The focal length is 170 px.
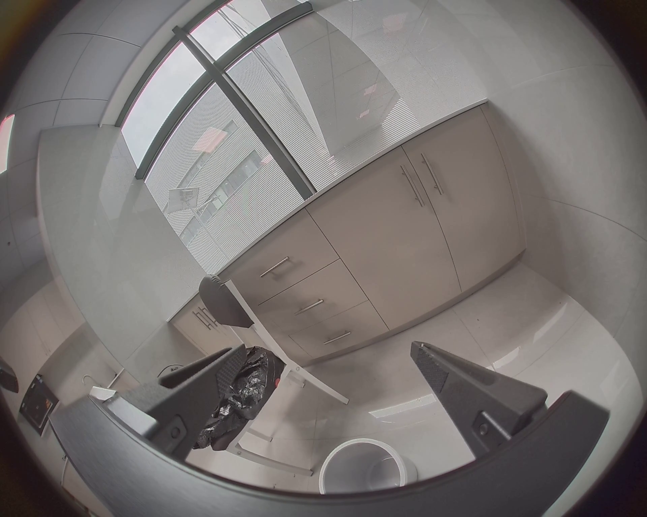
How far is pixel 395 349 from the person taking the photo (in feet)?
2.531

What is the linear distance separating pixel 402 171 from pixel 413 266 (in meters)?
0.344

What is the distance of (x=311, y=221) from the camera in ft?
1.936

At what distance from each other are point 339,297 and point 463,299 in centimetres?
64.8

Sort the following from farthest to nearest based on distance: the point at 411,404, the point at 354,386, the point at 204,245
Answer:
the point at 204,245 > the point at 354,386 > the point at 411,404

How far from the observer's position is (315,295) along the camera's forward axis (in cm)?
71.3

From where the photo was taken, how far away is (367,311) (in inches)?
28.45

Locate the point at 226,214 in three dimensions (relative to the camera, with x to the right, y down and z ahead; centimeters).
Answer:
(-70.0, -32.0, 114.5)

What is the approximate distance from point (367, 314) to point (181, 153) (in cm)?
167.0

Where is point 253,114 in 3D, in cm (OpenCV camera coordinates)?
(-41.3, -85.0, 80.2)

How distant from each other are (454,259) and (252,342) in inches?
41.07

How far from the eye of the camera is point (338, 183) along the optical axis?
0.527m

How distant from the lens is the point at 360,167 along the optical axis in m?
0.501

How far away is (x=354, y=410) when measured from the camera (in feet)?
2.015

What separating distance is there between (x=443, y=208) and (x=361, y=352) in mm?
816

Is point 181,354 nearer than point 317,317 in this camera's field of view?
No

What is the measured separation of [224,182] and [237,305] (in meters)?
0.971

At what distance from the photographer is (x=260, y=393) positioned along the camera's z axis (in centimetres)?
43.9

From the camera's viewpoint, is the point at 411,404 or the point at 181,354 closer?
the point at 411,404

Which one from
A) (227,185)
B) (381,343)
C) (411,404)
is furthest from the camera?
(227,185)

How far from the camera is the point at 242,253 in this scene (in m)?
0.668

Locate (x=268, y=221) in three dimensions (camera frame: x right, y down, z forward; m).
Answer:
(-0.368, -0.248, 1.123)

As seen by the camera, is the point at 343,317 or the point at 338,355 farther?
the point at 338,355
